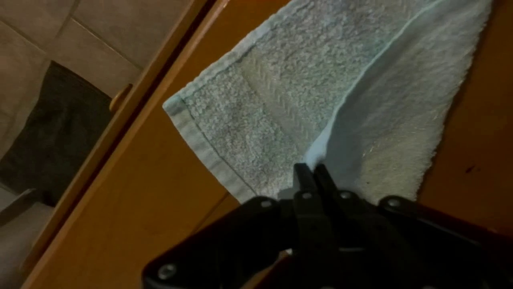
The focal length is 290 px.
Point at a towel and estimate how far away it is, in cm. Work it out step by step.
Pixel: (332, 92)
Opposite edges: (165, 101), (452, 101)
Size in the image = 452 - 165 = 287 px
Real size ≈ 19.4 cm
Distance = focal length · real size / size in the image = 290 · 19.4 / 287 = 19.6 cm
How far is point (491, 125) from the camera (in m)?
0.213
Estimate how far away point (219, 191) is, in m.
0.229
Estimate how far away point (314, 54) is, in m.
0.189
